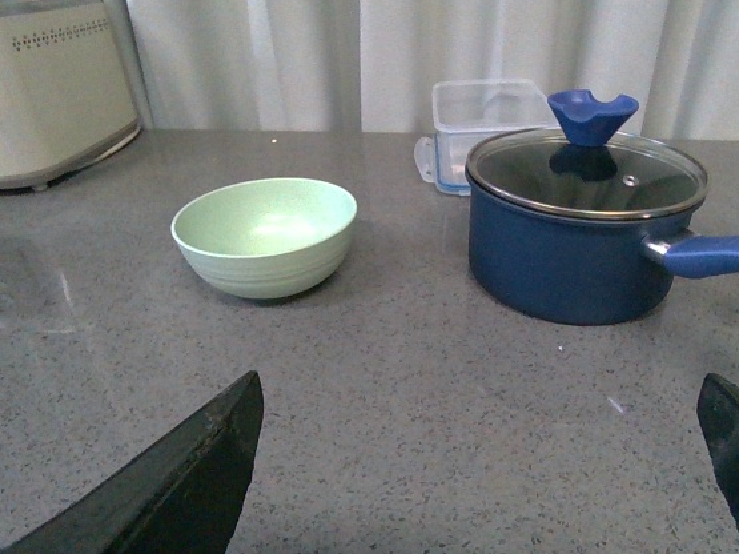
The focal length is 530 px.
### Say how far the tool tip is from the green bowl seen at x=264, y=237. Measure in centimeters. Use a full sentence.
The gap between the jaw tips and the green bowl seen at x=264, y=237 is about 37.7 centimeters.

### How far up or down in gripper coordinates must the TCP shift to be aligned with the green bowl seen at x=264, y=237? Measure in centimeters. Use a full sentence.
The up/down move of the end effector in its own frame that lines it up with the green bowl seen at x=264, y=237 is 13.2 centimeters down.

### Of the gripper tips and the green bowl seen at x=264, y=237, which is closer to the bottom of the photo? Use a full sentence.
The gripper tips are nearer the bottom of the photo than the green bowl seen at x=264, y=237.

